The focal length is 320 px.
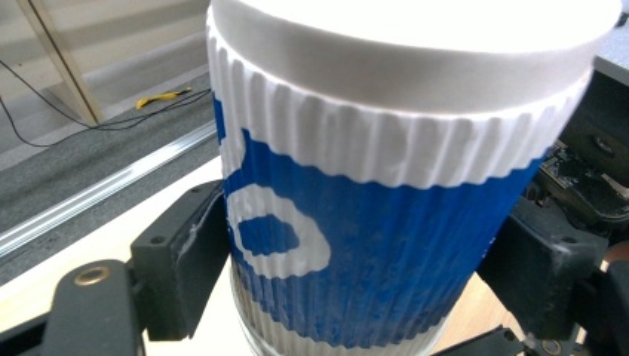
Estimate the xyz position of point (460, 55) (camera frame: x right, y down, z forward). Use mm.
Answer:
(17, -15, 38)

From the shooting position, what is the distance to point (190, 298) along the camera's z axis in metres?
0.072

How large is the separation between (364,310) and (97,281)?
5.4 cm

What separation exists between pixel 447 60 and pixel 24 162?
1.807 metres

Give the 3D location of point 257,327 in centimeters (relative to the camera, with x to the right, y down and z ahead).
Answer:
(-1.5, 4.0, 8.6)

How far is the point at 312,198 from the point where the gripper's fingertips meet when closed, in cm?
6.1

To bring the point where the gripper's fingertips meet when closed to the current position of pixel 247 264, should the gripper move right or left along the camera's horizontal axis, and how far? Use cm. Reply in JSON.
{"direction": "left", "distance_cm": 2.5}

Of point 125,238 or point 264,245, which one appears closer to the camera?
point 264,245

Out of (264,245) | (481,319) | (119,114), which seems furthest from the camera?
(119,114)

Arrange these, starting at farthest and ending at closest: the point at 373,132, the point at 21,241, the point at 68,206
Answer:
the point at 68,206, the point at 21,241, the point at 373,132

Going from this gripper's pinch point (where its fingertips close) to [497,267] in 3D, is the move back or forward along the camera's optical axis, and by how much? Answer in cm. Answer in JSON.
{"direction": "back", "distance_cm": 3.3}

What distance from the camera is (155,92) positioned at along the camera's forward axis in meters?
1.744

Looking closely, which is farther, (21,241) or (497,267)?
(21,241)

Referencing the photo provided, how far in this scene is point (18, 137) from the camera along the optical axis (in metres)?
1.352

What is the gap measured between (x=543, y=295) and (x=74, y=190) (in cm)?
157.2

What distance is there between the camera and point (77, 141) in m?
1.447

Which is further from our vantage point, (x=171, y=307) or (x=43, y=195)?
(x=43, y=195)

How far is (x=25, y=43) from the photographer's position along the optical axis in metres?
1.190

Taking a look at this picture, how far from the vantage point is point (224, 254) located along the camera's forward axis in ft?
0.290

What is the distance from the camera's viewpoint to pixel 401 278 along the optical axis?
0.062 m

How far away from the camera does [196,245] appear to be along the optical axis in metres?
0.074

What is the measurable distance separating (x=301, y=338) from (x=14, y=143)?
72.49 inches

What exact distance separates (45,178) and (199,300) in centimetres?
162.4

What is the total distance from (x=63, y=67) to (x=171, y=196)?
49.69 inches

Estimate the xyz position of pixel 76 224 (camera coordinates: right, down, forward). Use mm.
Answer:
(-888, 173, 1188)

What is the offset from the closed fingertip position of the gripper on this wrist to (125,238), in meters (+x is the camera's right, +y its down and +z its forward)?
(-0.265, 0.073, 0.317)

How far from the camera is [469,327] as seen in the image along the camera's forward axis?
0.387 meters
